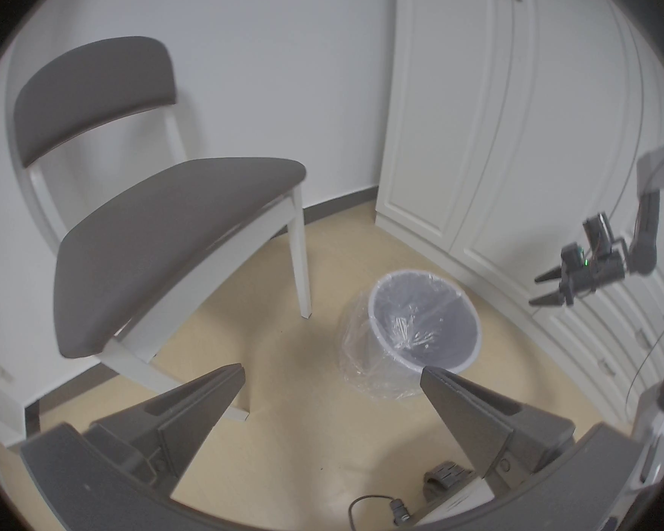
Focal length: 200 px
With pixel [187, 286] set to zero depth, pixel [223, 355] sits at 30.8 centimeters.
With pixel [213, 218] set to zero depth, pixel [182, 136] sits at 26.0 centimeters.
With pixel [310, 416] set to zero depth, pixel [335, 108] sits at 30.7 centimeters.
